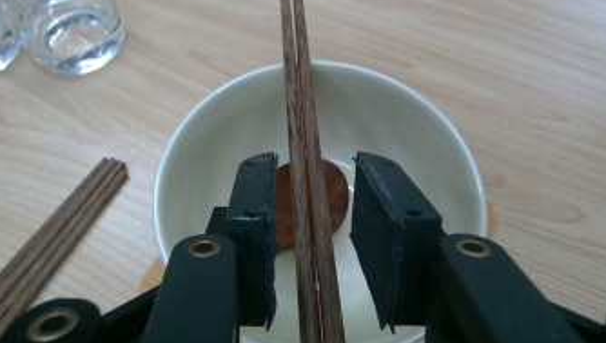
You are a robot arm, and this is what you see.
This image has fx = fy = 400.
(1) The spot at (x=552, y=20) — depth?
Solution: 29.2 centimeters from the camera.
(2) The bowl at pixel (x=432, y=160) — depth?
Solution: 16.8 centimeters from the camera.
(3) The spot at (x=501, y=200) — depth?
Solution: 22.0 centimeters from the camera.
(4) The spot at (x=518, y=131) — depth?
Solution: 24.4 centimeters from the camera.
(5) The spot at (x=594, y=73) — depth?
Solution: 26.7 centimeters from the camera.
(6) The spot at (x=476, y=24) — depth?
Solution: 28.9 centimeters from the camera.
